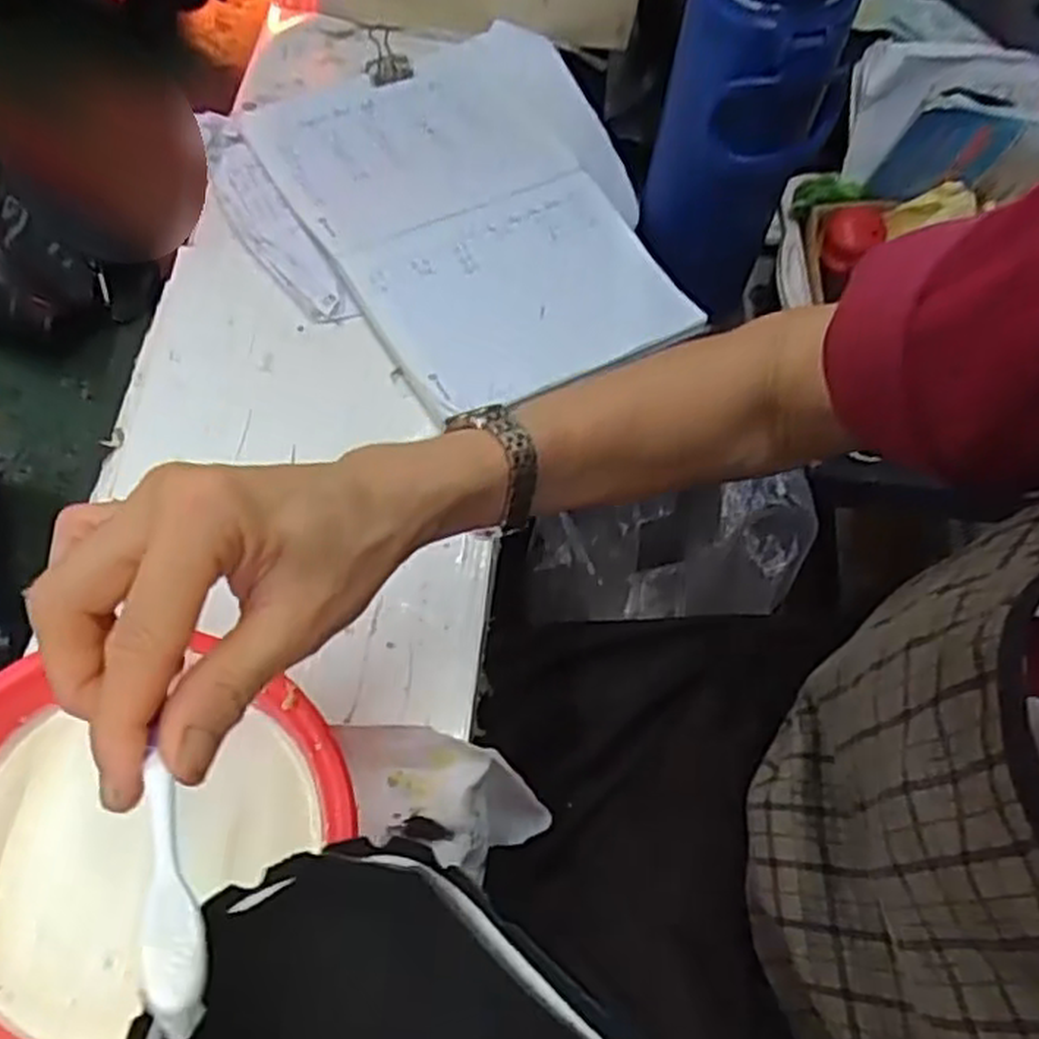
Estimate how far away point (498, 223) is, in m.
0.588
